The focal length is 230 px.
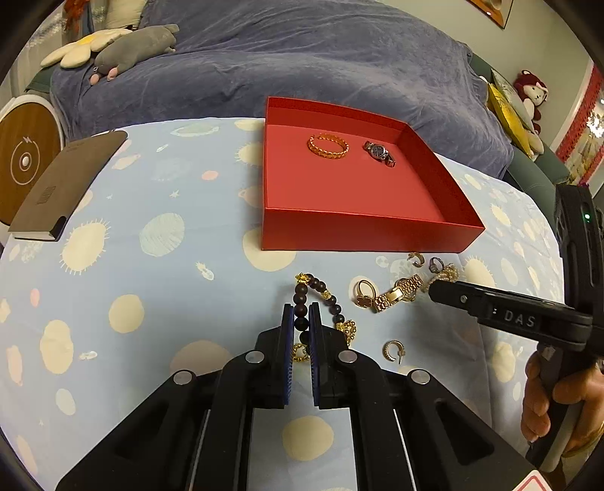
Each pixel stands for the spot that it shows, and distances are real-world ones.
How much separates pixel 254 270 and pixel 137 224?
0.130m

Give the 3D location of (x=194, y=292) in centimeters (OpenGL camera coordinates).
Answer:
(-8.4, -2.9, -16.5)

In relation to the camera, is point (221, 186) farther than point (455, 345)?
Yes

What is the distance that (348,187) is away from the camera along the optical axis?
26.7 centimetres

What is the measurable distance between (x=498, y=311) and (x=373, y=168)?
0.254m

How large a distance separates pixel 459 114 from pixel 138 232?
1.215 meters

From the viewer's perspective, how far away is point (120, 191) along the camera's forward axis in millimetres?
203

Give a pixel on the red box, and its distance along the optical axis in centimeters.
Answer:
(362, 234), 19.3 centimeters

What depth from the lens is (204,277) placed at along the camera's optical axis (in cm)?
17.3

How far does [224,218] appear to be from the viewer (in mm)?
209

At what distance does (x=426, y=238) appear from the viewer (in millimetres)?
209

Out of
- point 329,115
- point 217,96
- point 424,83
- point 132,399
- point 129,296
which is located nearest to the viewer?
point 132,399

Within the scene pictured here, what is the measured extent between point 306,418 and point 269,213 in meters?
0.143

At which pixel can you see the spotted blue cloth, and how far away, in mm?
(151, 287), 158 mm

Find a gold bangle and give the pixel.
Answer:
[327,145]

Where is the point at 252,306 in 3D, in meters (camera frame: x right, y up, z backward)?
(-0.038, -0.038, -0.169)

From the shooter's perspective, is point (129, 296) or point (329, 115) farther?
point (329, 115)

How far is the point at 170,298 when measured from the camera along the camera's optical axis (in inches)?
6.21

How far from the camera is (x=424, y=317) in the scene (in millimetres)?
188

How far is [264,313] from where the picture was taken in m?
0.168

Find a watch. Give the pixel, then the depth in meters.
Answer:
[379,153], 0.314 meters
